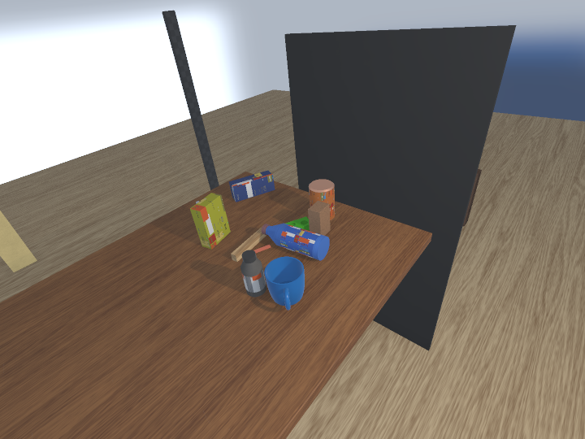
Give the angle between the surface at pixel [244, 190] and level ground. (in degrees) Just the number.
90
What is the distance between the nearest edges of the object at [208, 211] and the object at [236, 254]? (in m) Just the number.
0.081
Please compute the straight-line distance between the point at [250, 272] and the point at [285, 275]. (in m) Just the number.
0.097
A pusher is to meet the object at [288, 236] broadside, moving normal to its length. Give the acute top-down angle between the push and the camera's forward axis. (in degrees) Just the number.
33
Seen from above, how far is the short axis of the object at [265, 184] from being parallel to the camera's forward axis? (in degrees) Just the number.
26
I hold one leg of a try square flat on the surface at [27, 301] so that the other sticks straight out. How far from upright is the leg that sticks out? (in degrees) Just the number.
0
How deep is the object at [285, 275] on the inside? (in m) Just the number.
0.069
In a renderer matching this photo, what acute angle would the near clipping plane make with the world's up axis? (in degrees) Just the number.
34
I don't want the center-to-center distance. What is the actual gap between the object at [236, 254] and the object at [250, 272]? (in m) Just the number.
0.093
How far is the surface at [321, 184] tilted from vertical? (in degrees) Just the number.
90
